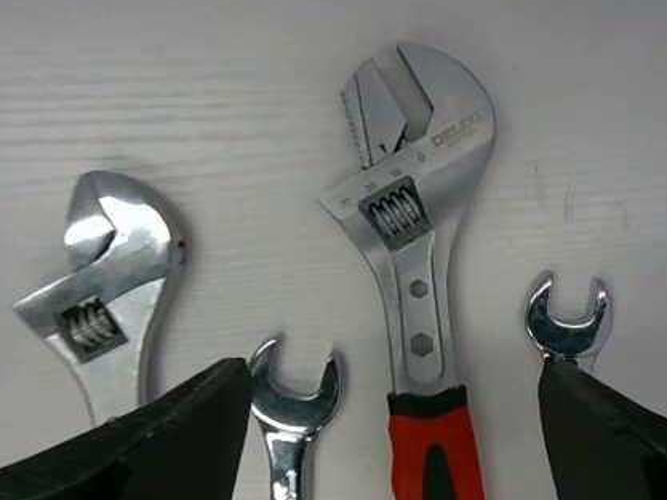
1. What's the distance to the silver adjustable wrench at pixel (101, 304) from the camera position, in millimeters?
232
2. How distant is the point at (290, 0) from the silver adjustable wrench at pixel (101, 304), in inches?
5.0
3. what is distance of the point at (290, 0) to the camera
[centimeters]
22.7
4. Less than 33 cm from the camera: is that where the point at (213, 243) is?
Yes.
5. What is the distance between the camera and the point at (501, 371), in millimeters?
231
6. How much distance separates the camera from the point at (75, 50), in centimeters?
23.7
